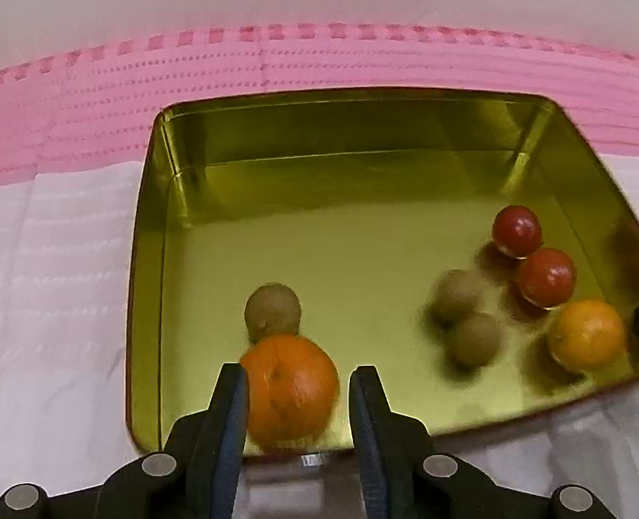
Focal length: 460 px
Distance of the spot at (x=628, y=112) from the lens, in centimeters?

roughly 33 cm

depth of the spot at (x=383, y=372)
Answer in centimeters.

roughly 20 cm

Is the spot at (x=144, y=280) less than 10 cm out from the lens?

no

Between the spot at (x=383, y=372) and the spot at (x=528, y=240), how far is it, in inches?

roughly 4 in

